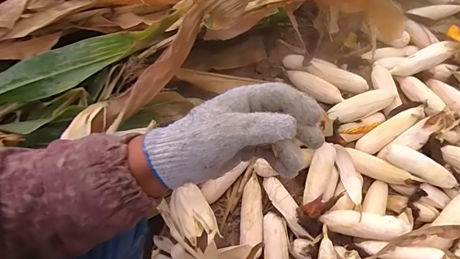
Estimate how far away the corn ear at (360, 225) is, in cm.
75.1
